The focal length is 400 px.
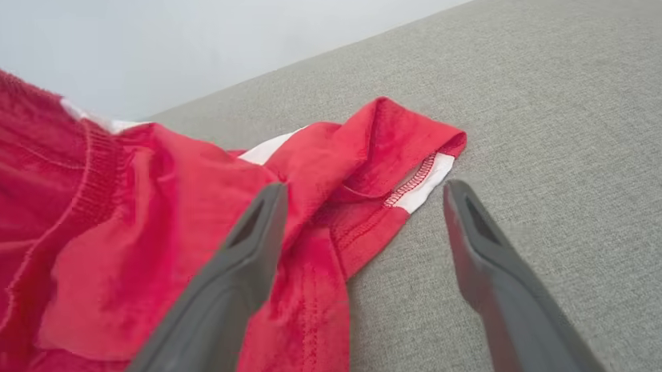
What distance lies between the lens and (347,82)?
33.6cm

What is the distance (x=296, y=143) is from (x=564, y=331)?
207 mm

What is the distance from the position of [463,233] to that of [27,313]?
0.712ft

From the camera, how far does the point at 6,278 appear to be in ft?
0.712

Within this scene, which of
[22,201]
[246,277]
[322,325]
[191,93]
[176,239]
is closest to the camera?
[246,277]

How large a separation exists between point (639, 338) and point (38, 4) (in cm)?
71.8

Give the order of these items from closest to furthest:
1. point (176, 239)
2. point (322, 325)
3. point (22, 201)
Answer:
point (322, 325)
point (176, 239)
point (22, 201)

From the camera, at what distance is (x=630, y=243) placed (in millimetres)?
150

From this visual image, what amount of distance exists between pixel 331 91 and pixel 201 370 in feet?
0.945

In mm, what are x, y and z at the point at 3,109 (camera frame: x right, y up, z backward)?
(-183, 43, -238)

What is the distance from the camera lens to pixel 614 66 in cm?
23.4

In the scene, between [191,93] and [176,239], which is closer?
[176,239]

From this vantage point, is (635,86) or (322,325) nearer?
(322,325)

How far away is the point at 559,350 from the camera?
0.058 m

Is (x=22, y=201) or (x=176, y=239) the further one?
(x=22, y=201)

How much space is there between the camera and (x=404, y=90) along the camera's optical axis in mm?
292

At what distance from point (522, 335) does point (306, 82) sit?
33.5cm

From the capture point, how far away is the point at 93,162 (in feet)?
0.776

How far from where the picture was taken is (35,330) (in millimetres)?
205

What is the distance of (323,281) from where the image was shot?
0.188 meters

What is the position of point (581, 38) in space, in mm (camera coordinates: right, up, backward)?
(189, 112, -272)

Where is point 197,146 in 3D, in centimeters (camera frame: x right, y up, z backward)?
(-7.7, 2.4, -24.1)

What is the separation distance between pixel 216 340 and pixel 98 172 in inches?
7.97
